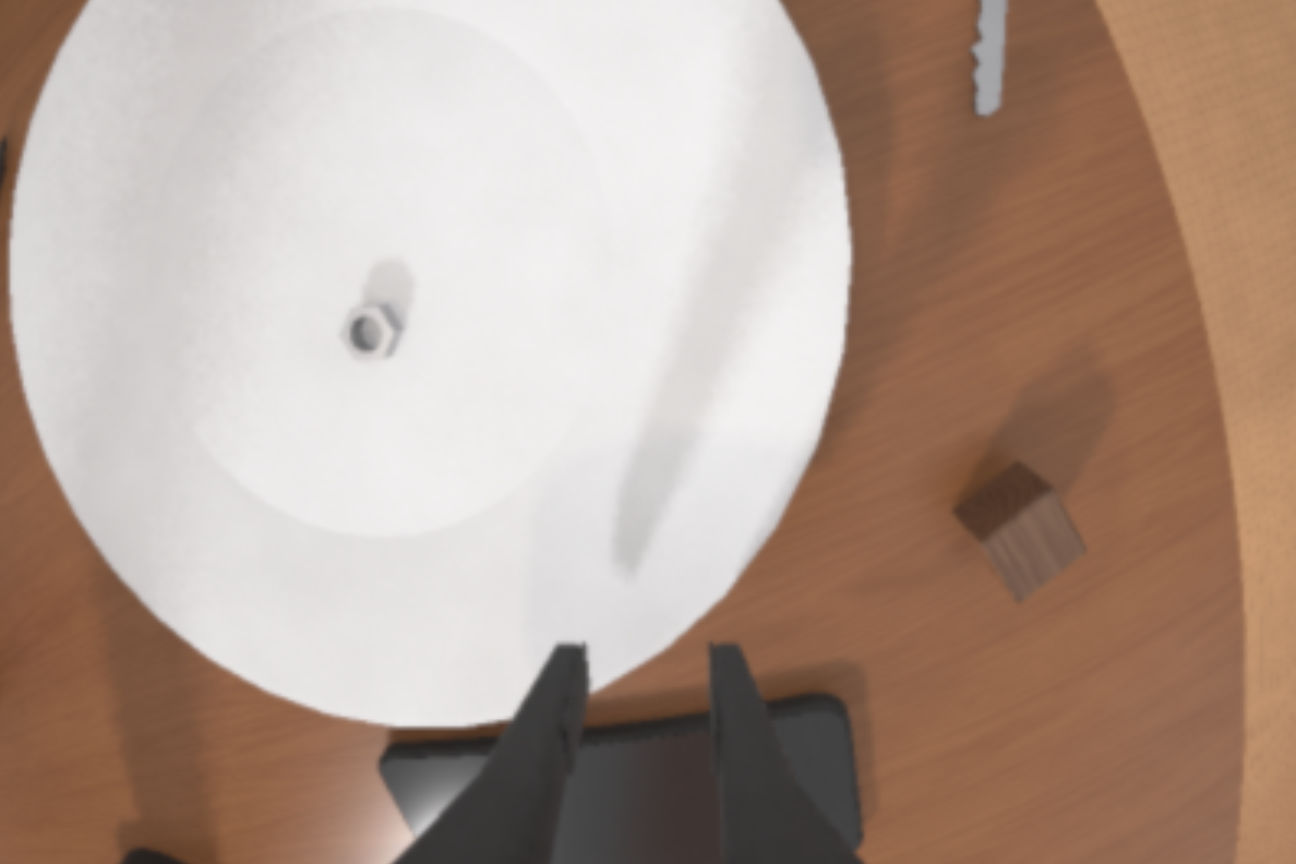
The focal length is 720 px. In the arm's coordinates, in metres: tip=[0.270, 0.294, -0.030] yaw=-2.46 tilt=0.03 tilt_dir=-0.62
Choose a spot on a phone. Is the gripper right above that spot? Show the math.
Phone: at (643, 793)
Going straight down, the gripper lands at: (650, 642)
Gap right in the image ≈ -0.005 m
Gap up in the image ≈ -0.062 m
Image right, in the arm's axes = (cos(yaw), sin(yaw)) = (cos(-2.46), sin(-2.46)) = (-0.777, -0.630)
Image up, in the arm's axes = (-sin(yaw), cos(yaw)) = (0.630, -0.777)
Move = gap right × image right + gap up × image up = -0.005 × (-0.777, -0.630) + (-0.062) × (0.630, -0.777) = (-0.035, 0.051) m
Goal = tip + move = (0.270, 0.294) + (-0.035, 0.051) = (0.235, 0.345) m
Length of the move = √((-0.035)² + 0.051²) = 0.062 m
Lined up (within 0.02 m)? 0.062 ≥ 0.02, so no
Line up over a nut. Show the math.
Nut: at (361, 345)
Going straight down, the gripper lands at: (650, 642)
Gap right in the image ≈ -0.069 m
Gap up in the image ≈ 0.070 m
Image right, in the arm's axes = (cos(yaw), sin(yaw)) = (cos(-2.46), sin(-2.46)) = (-0.777, -0.630)
Image up, in the arm's axes = (-sin(yaw), cos(yaw)) = (0.630, -0.777)
Move = gap right × image right + gap up × image up = -0.069 × (-0.777, -0.630) + 0.070 × (0.630, -0.777) = (0.098, -0.011) m
Goal = tip + move = (0.270, 0.294) + (0.098, -0.011) = (0.368, 0.283) m
Length of the move = √(0.098² + (-0.011)²) = 0.099 m
Lined up before the move (within 0.02 m)? 0.099 ≥ 0.02, so no
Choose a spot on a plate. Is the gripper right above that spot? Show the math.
Plate: at (459, 175)
Going straight down, the gripper lands at: (650, 642)
Gap right in the image ≈ -0.043 m
Gap up in the image ≈ 0.109 m
Image right, in the arm's axes = (cos(yaw), sin(yaw)) = (cos(-2.46), sin(-2.46)) = (-0.777, -0.630)
Image up, in the arm's axes = (-sin(yaw), cos(yaw)) = (0.630, -0.777)
Move = gap right × image right + gap up × image up = -0.043 × (-0.777, -0.630) + 0.109 × (0.630, -0.777) = (0.102, -0.058) m
Goal = tip + move = (0.270, 0.294) + (0.102, -0.058) = (0.372, 0.236) m
Length of the move = √(0.102² + (-0.058)²) = 0.117 m
Lined up (within 0.02 m)? 0.117 ≥ 0.02, so no
